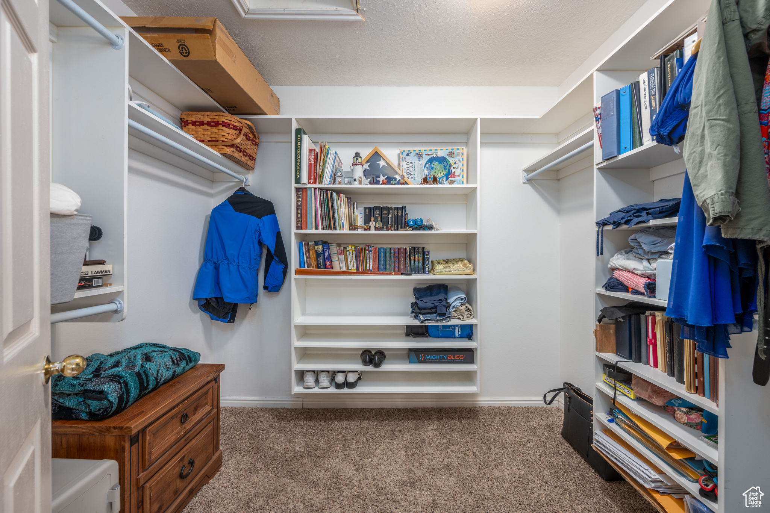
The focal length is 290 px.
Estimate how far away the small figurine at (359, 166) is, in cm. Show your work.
Opposite edges: (356, 152), (359, 184)
Actual size ~ 23.0 cm
Size in pixels = sqrt((359 - 356)**2 + (184 - 152)**2) = 32 px
Distance from the camera = focal length * actual size / size in pixels = 290 * 23.0 / 32 = 208.4 cm
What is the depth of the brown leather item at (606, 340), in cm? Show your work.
Opposite edges: (604, 323), (604, 353)
Actual size ~ 14.7 cm
Size in pixels = 353 - 323 = 30 px
Distance from the camera = focal length * actual size / size in pixels = 290 * 14.7 / 30 = 142.1 cm
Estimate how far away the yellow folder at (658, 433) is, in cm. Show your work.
Opposite edges: (614, 402), (694, 456)
Actual size ~ 38.1 cm
Size in pixels = sqrt((694 - 614)**2 + (456 - 402)**2) = 97 px
Distance from the camera = focal length * actual size / size in pixels = 290 * 38.1 / 97 = 113.9 cm
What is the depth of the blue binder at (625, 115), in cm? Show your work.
Opposite edges: (624, 86), (626, 152)
Actual size ~ 29.6 cm
Size in pixels = sqrt((626 - 624)**2 + (152 - 86)**2) = 66 px
Distance from the camera = focal length * actual size / size in pixels = 290 * 29.6 / 66 = 130.1 cm
